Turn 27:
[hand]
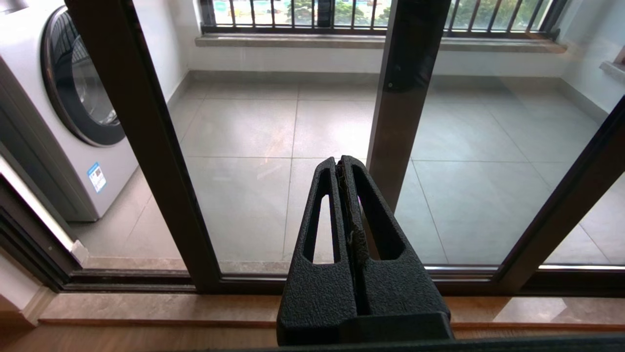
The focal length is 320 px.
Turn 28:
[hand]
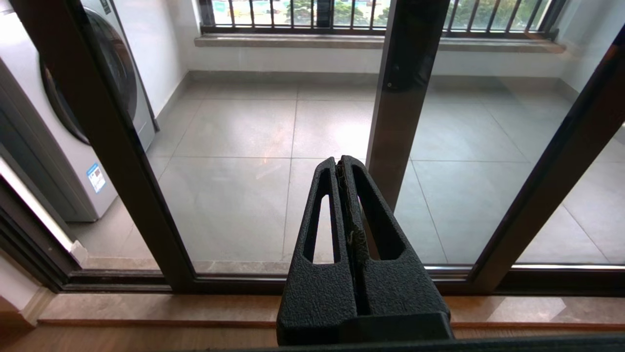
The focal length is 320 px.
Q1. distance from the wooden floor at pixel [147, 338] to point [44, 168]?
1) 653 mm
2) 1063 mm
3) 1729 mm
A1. 1

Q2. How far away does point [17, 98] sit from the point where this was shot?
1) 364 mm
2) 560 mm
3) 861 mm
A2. 3

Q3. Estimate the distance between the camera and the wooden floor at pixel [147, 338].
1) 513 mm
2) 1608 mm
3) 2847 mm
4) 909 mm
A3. 4

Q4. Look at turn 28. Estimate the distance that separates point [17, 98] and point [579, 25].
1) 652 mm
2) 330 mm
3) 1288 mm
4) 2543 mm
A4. 3

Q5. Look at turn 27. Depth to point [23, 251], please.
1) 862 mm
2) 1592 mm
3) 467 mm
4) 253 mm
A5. 1

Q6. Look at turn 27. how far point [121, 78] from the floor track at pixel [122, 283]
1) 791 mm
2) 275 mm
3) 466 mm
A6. 1

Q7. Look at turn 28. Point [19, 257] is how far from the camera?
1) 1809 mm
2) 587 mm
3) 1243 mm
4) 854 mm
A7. 4

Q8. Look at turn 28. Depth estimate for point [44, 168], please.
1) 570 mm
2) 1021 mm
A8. 2

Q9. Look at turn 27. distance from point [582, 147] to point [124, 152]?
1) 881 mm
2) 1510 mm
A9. 2

